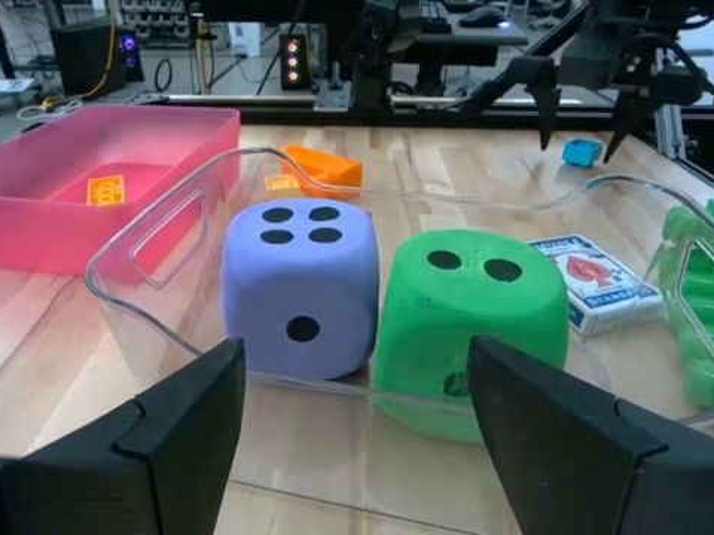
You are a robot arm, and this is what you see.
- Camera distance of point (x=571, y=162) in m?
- 0.60 metres
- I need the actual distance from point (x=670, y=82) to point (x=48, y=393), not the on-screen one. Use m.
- 0.59 metres
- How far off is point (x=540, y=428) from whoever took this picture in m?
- 0.08 metres
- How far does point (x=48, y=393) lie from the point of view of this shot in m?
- 0.26 metres
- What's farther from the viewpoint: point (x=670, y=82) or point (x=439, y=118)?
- point (x=439, y=118)
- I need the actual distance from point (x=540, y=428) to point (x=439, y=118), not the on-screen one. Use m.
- 0.68 metres
